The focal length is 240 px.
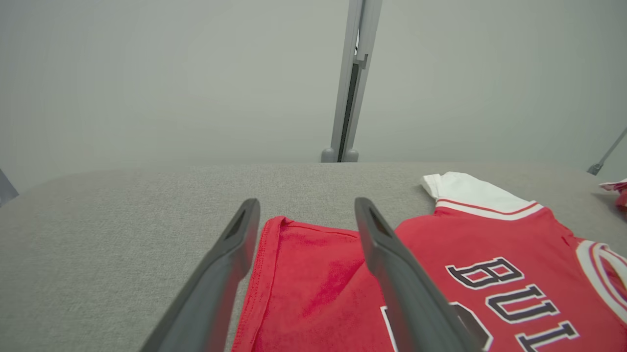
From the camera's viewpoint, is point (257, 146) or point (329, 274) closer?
point (329, 274)

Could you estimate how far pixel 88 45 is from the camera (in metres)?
0.504

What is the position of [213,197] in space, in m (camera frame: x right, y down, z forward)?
(-0.129, 0.015, 0.309)

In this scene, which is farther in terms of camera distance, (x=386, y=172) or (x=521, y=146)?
(x=521, y=146)

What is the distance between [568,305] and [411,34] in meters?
0.613

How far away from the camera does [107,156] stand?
657 mm

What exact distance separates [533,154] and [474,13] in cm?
57.3

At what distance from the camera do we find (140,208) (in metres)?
0.285

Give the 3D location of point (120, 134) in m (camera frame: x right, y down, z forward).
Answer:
(-0.521, -0.141, 0.628)

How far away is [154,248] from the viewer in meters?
0.234

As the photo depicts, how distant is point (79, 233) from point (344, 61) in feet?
2.019

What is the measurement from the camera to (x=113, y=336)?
167 mm

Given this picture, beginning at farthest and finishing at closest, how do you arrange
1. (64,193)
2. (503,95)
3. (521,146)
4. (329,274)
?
(521,146) → (503,95) → (64,193) → (329,274)

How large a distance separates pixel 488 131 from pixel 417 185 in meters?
0.599

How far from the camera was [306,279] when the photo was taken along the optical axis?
208 mm

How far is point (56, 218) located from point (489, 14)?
0.920 meters

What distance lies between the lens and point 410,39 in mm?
585

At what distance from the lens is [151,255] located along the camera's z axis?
226 millimetres

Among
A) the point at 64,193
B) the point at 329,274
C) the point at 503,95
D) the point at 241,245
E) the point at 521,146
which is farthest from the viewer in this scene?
the point at 521,146

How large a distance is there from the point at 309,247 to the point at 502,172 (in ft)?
1.366

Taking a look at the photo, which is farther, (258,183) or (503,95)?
(503,95)

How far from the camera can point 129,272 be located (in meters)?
0.210

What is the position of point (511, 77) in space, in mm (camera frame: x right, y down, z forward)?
(566, -315, 664)
